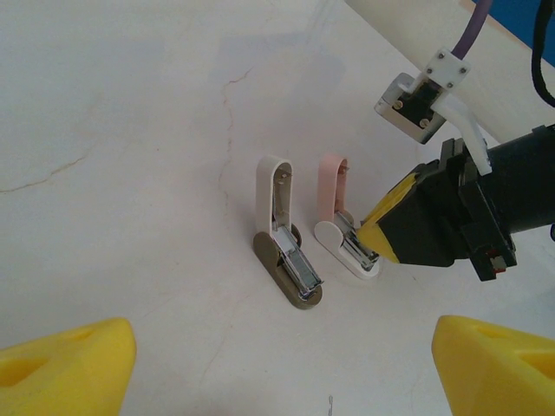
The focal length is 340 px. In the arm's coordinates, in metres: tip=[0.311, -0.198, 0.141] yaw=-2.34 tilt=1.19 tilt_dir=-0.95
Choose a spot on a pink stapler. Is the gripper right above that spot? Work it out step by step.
Pink stapler: at (334, 231)
Where the gripper would land: (187, 412)
Offset right in the image ≈ 0.096 m
Offset up in the image ≈ 0.134 m
Image right, in the arm's axes = (cos(yaw), sin(yaw)) = (cos(-2.34), sin(-2.34)) = (-0.696, -0.718)
Image up, in the arm's axes = (-sin(yaw), cos(yaw)) = (0.718, -0.696)
Move = offset right × image right + offset up × image up = 0.096 × (-0.696, -0.718) + 0.134 × (0.718, -0.696) = (0.029, -0.162) m
Goal = tip + move = (0.311, -0.198) + (0.029, -0.162) = (0.340, -0.360) m
Distance to move = √(0.029² + (-0.162)²) = 0.165 m
Lined up (within 0.02 m)? 0.165 ≥ 0.02, so no
